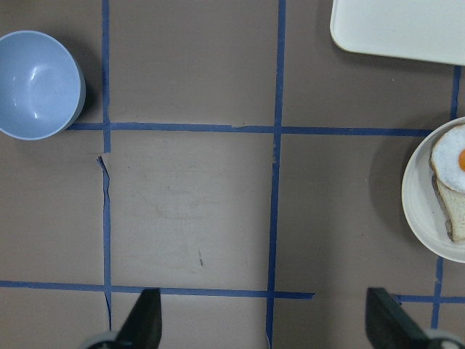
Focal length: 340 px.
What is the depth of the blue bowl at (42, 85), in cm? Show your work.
Real size ≈ 12.9 cm
Edges: (42, 33), (42, 138)
Size in the image = 138 - 33 = 105 px
Distance from the camera = focal length × real size / size in the image = 340 × 12.9 / 105 = 41.8 cm
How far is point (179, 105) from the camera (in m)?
0.468
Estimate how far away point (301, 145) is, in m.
0.469
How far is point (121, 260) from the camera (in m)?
0.491
